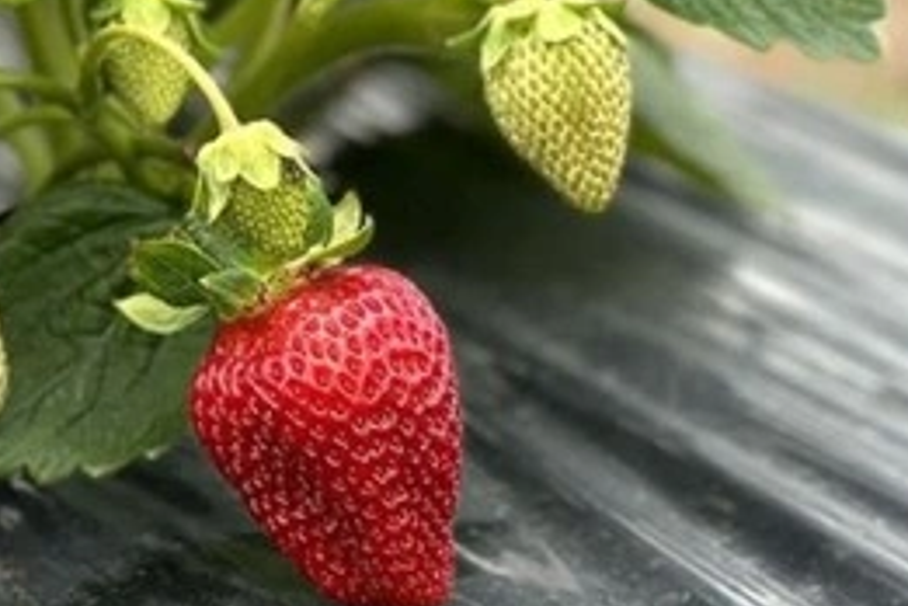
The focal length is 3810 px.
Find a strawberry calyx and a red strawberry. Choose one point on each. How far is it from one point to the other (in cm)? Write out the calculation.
Strawberry calyx: at (241, 235), depth ≈ 43.9 cm
Red strawberry: at (342, 437), depth ≈ 43.2 cm
Difference across the image ≈ 2.5 cm
Depth difference = 43.9 - 43.2 = 0.7 cm
Total distance = √(difference across the image² + depth difference²) = √(2.5² + 0.7²) = 2.6 cm
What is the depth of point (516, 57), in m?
0.44
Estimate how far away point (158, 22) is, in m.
0.45
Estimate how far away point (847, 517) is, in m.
0.49
